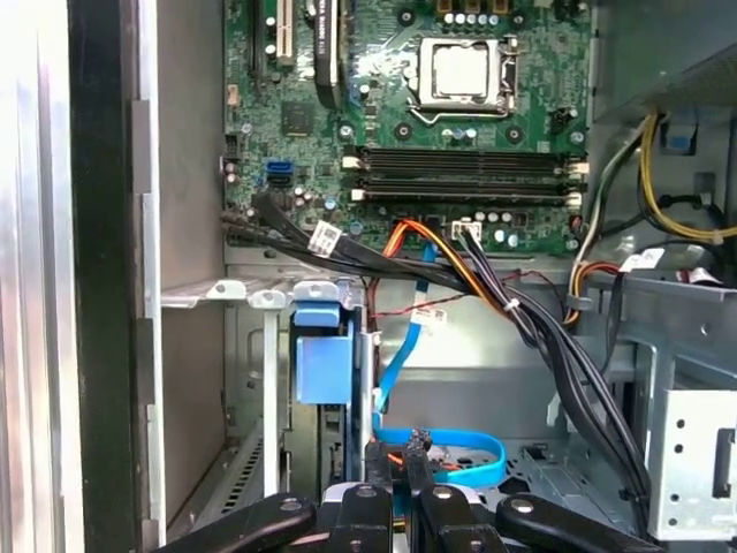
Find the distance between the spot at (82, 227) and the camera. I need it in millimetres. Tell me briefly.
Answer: The spot at (82, 227) sits 154 mm from the camera.
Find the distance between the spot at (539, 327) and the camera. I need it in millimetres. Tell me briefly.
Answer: The spot at (539, 327) sits 260 mm from the camera.
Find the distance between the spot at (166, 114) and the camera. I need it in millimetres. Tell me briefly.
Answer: The spot at (166, 114) sits 216 mm from the camera.
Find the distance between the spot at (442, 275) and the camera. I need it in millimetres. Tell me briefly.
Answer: The spot at (442, 275) sits 265 mm from the camera.
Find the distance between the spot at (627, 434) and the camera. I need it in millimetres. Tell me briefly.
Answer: The spot at (627, 434) sits 218 mm from the camera.
